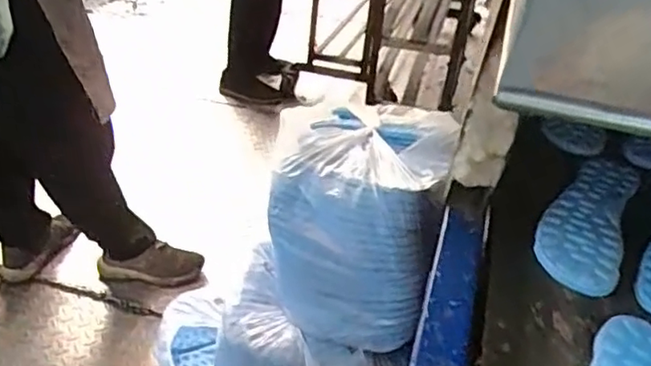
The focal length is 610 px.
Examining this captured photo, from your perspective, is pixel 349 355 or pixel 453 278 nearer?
pixel 453 278

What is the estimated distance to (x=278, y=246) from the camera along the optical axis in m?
0.884

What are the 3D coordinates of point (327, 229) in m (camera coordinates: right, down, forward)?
(0.003, 0.064, 0.839)

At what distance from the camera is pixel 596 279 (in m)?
0.594

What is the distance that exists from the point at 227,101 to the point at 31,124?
3.436 ft

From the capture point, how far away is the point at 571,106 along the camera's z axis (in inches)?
9.68

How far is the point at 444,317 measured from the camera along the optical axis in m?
0.538

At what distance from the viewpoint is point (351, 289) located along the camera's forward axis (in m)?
0.848

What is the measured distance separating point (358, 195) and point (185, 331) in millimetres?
486

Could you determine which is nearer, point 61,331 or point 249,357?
point 249,357

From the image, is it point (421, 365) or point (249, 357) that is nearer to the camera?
point (421, 365)

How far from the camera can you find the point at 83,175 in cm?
124.2

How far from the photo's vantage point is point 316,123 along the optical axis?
3.224 feet

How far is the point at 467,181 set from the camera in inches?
24.55

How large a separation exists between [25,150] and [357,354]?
0.769m

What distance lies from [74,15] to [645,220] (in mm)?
951

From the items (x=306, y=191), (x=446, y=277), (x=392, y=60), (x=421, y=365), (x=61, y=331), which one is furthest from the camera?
(x=392, y=60)

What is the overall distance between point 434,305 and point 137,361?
903 mm

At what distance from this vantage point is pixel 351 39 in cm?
254.6

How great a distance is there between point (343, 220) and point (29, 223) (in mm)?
900

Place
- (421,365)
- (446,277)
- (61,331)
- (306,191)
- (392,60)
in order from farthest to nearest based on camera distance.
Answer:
(392,60)
(61,331)
(306,191)
(446,277)
(421,365)

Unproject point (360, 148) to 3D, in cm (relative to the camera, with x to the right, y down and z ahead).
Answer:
(5.0, -5.0, 88.4)

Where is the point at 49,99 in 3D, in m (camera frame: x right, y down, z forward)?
(-0.526, -0.159, 1.136)
